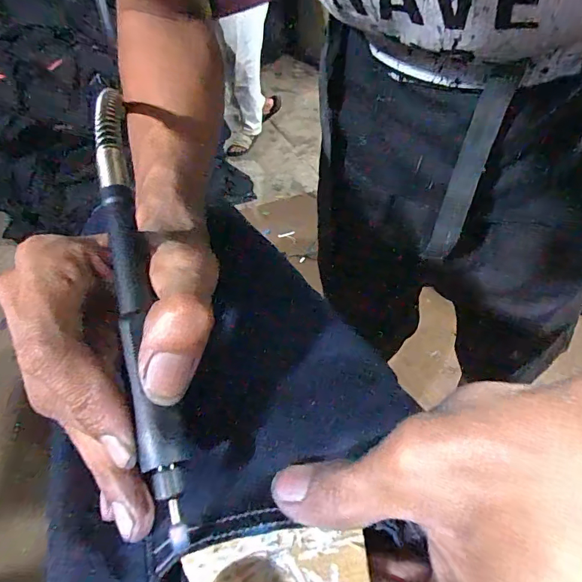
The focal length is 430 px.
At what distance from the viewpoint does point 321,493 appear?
5.82 inches

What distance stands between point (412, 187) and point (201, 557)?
39.7cm

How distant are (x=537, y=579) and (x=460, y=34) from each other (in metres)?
0.276

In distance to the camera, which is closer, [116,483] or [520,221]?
[116,483]

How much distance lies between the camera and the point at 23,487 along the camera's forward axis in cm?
122.7

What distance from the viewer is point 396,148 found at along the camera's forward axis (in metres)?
0.446

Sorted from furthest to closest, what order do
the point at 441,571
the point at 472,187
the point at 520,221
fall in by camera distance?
the point at 520,221 → the point at 472,187 → the point at 441,571

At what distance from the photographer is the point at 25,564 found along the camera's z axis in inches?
44.48

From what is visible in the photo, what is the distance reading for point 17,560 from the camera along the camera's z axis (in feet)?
3.674

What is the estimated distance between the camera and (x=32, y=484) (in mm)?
1247

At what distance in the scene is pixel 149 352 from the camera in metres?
0.151

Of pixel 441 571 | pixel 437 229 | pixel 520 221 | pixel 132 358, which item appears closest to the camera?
pixel 441 571

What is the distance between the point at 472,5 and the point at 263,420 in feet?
0.788

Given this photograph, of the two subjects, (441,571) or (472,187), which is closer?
(441,571)

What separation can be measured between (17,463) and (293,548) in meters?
1.451

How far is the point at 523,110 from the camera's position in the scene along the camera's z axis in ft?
1.189

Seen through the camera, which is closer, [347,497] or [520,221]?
[347,497]

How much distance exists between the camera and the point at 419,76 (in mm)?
366

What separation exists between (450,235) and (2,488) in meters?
1.399

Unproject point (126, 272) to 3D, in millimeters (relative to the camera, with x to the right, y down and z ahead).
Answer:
(-69, -8, 178)

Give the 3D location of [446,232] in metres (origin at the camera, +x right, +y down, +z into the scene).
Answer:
(0.151, -0.057, 0.414)

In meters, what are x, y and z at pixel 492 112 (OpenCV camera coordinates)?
(0.159, -0.141, 0.336)
